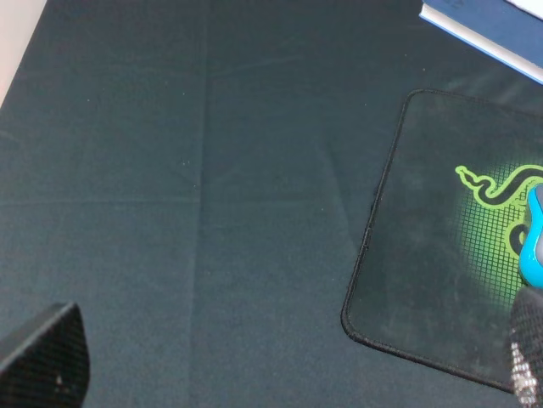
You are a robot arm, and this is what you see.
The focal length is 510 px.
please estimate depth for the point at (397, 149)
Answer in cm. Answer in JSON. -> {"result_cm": 44.0}
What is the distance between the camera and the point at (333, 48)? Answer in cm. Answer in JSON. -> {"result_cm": 50.7}
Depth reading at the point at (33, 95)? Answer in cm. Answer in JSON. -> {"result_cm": 47.4}
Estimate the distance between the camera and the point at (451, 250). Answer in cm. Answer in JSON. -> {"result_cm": 38.9}
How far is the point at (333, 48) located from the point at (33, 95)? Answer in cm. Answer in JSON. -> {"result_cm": 28.5}
